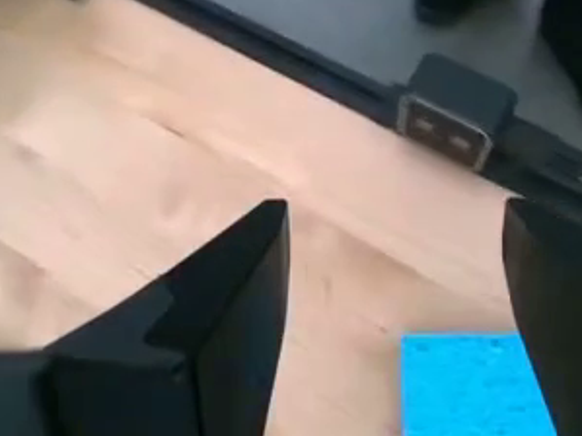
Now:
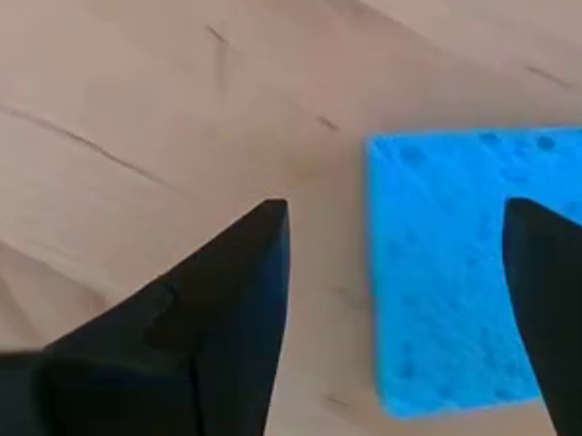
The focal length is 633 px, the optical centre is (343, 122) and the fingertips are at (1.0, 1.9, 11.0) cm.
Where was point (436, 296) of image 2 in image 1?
[435, 427]
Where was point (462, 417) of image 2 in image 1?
out of view
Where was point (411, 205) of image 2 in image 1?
[421, 375]
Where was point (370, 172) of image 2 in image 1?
[401, 356]
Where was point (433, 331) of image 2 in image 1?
out of view
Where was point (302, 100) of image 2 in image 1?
[368, 316]
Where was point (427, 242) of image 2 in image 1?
[429, 396]
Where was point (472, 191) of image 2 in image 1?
[454, 368]
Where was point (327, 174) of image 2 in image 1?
[380, 357]
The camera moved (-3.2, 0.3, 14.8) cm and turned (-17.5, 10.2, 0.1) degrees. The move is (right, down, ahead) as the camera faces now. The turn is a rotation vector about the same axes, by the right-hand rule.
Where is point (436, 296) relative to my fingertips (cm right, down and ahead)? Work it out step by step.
Match in image 1: (435, 427)
Lens distortion: small
With the camera's turn undone = (435, 427) rotated by (17.5, -10.2, -0.1) degrees = (318, 211)
Shift in x = 318 - 436 = -118 px
Pixels from centre = 318 - 343 = -25 px
Depth = (focal length * move right - pixels from centre * move ahead) / shift = (633 * (-3.2) - (-25) * 14.8) / (-118) = (-2025.6 - (-370)) / (-118) = -1655.6 / (-118) = 14.0 cm
Right of the camera = (x - centre x) * depth / focal length = (436 - 343) * 14.0 / 633 = 2.1 cm
Down from the camera = (y - centre y) * depth / focal length = (296 - 122) * 14.0 / 633 = 3.8 cm
From the fingertips = (right, down, depth) - fingertips = (2.1, 3.8, 14.0) - (1.0, 1.9, 11.0) = (1.1, 1.9, 3.0) cm
Between the fingers? no
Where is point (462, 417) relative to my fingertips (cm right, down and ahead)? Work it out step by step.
Match in image 1: out of view, so can't triangulate
Estimated depth: about 15.3 cm
Right of the camera = (x - centre x) * depth / focal length = (462 - 343) * 15.3 / 633 = 2.9 cm
Down from the camera = (y - centre y) * depth / focal length = (417 - 122) * 15.3 / 633 = 7.1 cm
From the fingertips = (right, down, depth) - fingertips = (2.9, 7.1, 15.3) - (1.0, 1.9, 11.0) = (1.9, 5.2, 4.3) cm
Between the fingers? no
